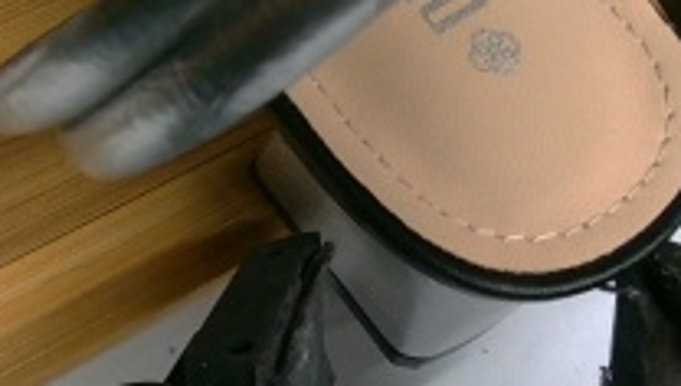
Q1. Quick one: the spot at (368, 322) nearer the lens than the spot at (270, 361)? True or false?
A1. False.

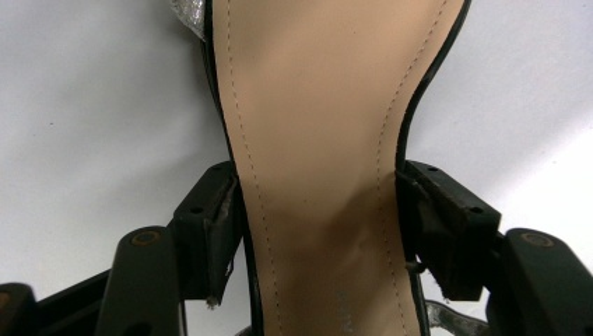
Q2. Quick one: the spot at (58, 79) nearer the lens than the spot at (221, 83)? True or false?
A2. False.

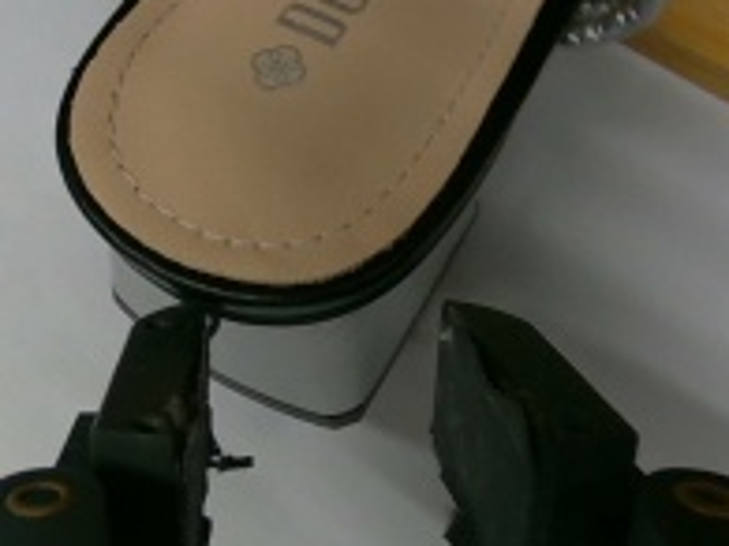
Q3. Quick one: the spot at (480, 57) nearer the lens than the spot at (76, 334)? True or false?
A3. True.

